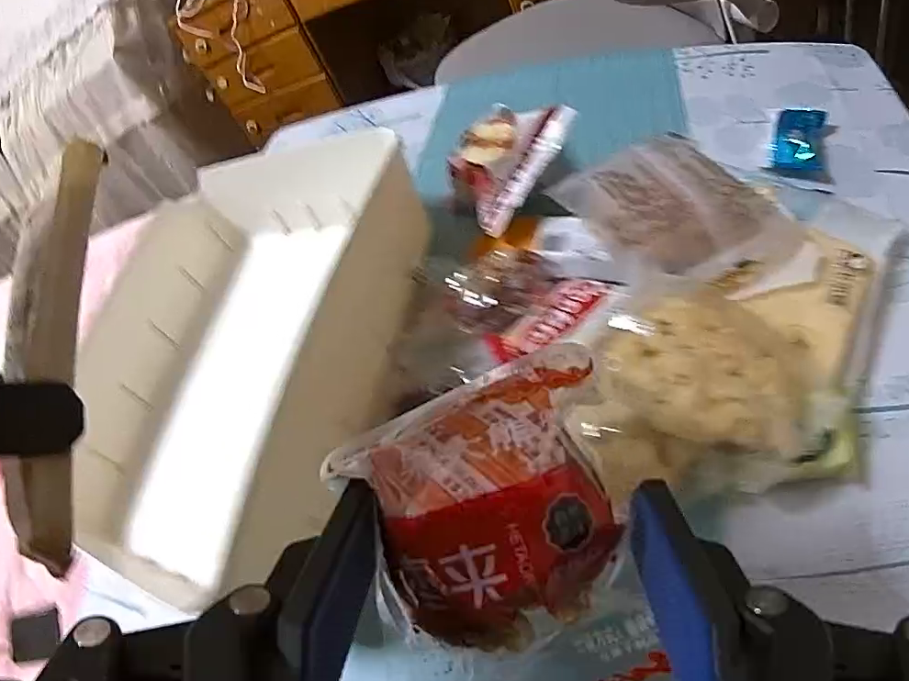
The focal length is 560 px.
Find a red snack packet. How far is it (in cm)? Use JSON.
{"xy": [494, 521], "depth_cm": 10.1}
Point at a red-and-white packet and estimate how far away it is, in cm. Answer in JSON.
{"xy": [513, 163], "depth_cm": 34.1}
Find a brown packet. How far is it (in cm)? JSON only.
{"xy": [49, 338], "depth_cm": 11.4}
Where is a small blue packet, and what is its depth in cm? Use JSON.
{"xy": [797, 139], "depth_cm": 33.7}
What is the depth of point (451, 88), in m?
0.531
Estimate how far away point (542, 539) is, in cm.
10.1
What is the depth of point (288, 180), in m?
0.408
